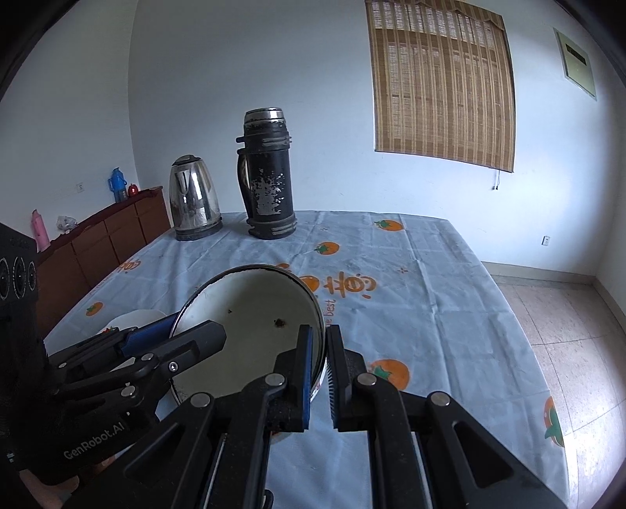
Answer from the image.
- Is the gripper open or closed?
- The gripper is slightly open.
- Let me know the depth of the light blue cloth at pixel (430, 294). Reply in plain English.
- Close to 39.0 cm.
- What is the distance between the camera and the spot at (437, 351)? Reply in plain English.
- Looks like 28.5 cm.
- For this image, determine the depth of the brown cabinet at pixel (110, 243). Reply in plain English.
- Somewhere near 155.6 cm.
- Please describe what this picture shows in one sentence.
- A black gripper is positioned beside a white round vessel with a dark rim on a table covered with a light blue, orange-fruit-patterned cloth, with a metallic kettle and a black flask standing farther back.
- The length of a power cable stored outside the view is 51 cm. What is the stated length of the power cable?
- The stated length of the power cable is 51 cm.
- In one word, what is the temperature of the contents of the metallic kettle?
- Unknown
